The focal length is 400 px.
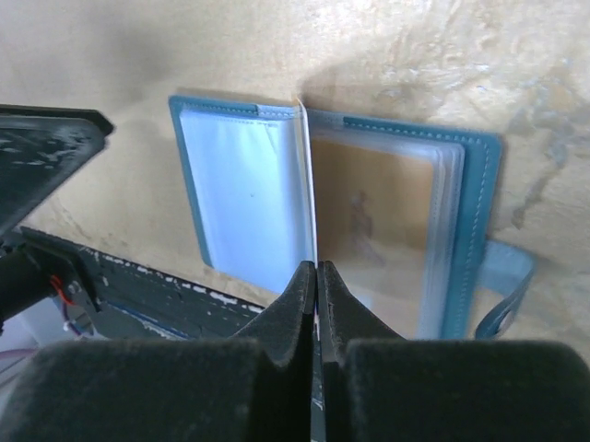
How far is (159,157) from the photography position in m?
0.249

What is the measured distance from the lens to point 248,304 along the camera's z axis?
10.48 inches

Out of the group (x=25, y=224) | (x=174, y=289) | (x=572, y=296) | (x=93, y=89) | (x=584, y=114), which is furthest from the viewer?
(x=25, y=224)

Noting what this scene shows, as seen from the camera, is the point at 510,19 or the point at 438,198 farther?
the point at 438,198

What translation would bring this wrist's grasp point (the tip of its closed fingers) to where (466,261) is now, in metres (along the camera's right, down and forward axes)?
(0.060, -0.002, 0.004)

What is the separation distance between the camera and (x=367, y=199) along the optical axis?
0.552ft

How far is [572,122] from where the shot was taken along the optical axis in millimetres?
112

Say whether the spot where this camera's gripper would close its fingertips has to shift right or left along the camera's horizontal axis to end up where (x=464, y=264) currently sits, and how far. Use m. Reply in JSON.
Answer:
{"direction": "right", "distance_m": 0.059}

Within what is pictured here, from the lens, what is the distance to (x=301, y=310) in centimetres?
9.4

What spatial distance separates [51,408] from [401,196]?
5.61 inches

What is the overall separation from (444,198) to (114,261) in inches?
12.18

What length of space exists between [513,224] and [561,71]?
0.052 meters

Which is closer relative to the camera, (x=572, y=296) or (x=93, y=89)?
(x=572, y=296)

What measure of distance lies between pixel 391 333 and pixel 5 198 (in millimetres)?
159

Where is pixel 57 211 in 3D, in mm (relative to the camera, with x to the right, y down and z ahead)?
(-226, -9, 395)

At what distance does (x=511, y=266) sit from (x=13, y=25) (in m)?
0.333

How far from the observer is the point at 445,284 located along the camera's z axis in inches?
6.49

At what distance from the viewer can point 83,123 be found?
16.6cm

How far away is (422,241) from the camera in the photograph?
0.162m

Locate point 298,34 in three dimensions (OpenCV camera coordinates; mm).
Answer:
(1, -71, 153)

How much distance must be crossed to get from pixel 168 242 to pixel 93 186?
0.083m

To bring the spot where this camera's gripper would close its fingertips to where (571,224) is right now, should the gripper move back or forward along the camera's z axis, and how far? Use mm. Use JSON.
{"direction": "back", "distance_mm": 24}

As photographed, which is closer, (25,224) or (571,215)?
(571,215)

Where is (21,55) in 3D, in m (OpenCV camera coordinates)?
(-0.189, -0.115, 0.290)

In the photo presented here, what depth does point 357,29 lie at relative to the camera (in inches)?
5.46

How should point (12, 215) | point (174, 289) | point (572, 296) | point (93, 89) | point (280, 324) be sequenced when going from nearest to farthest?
point (280, 324) < point (572, 296) < point (12, 215) < point (93, 89) < point (174, 289)

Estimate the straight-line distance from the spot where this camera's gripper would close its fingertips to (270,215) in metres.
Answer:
0.054
